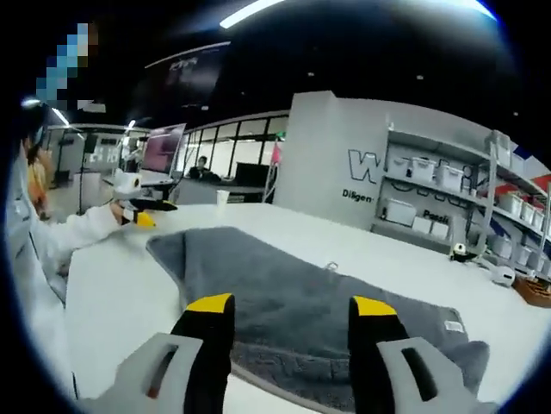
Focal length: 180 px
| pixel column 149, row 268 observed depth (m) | 0.27 |
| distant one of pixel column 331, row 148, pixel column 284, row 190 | pixel column 284, row 190 |
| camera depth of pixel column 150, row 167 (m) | 0.69 |
